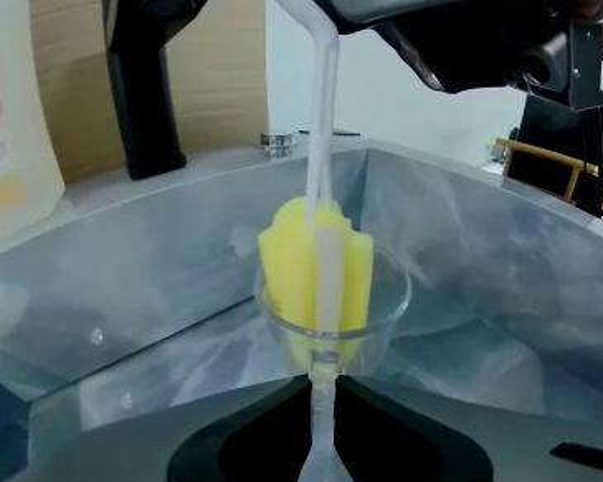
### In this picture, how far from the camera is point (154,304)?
0.190 m

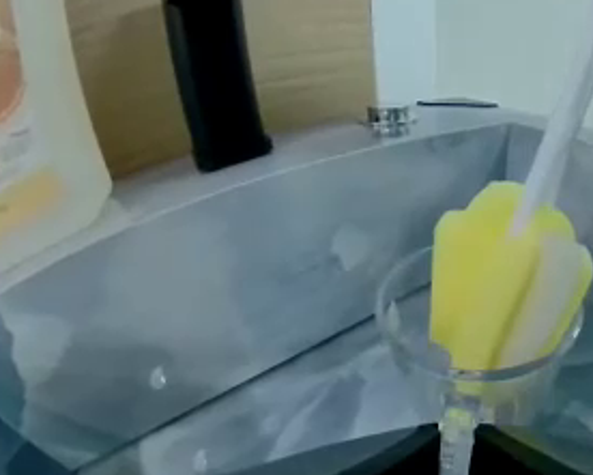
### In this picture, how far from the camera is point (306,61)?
0.295 m

